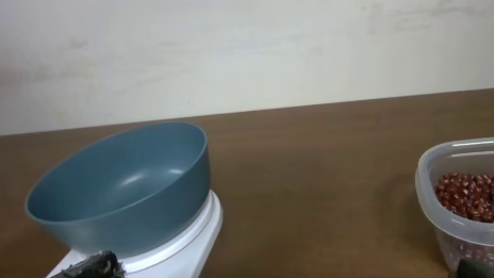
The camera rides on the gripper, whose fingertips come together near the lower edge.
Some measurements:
the white scale at [163, 270] horizontal offset from tool tip	11 cm to the left.
remaining gripper advance to the white scale at [163, 270]	16 cm.
